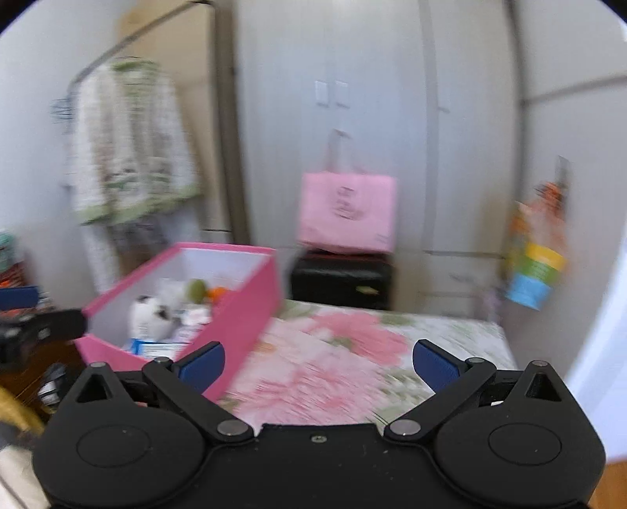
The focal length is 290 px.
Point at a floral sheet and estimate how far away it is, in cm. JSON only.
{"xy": [323, 365], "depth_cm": 38.5}
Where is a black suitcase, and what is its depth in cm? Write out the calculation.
Position in the image: (323, 278)
Edges: (290, 274), (392, 283)
Apparent span = √((392 - 290)² + (283 - 274)²) = 102 px
True span ≈ 33.2 cm
Distance = focal length · true span / apparent span = 290 · 33.2 / 102 = 94.4 cm
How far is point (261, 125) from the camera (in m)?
0.957
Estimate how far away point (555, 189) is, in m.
0.567
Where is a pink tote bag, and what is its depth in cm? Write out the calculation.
Position in the image: (347, 211)
Edges: (301, 188), (396, 195)
Apparent span = √((396 - 301)² + (195 - 188)²) = 95 px
True span ≈ 32.1 cm
Distance = focal length · true span / apparent span = 290 · 32.1 / 95 = 98.0 cm
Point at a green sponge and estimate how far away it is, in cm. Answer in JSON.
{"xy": [196, 289], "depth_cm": 45.4}
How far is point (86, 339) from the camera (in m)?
0.267
